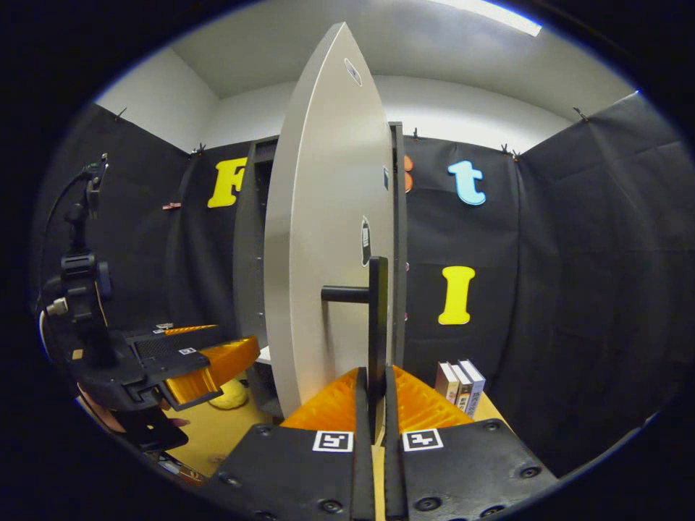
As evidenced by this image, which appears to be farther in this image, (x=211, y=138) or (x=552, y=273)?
(x=211, y=138)

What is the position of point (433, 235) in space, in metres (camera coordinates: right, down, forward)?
(0.330, -0.112, 0.849)

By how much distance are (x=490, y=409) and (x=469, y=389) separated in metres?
0.235

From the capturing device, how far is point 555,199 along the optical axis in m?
0.586

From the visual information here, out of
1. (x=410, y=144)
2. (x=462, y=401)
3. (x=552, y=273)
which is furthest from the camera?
(x=410, y=144)

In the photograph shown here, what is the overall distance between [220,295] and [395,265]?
0.892m

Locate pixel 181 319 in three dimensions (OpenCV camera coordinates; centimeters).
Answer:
(-82.4, 31.4, 88.9)

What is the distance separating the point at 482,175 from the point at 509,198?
169mm

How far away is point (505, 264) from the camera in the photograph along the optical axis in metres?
0.797

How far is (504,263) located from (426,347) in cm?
50.9

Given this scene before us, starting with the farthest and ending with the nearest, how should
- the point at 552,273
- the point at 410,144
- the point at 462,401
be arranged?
the point at 410,144 > the point at 552,273 > the point at 462,401

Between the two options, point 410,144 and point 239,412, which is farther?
point 410,144

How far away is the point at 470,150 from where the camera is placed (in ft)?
2.803

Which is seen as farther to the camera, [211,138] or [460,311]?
[211,138]

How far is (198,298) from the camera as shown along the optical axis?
3.060ft

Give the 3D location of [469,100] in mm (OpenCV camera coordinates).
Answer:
(784, -1258, 1057)

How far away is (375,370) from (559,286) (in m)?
0.850

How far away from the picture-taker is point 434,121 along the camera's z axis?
1030 mm

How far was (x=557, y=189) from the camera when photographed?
1.873ft

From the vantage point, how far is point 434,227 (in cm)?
85.0

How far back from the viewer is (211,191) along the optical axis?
0.996 m

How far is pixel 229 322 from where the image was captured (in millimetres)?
928

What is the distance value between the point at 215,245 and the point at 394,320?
946 mm
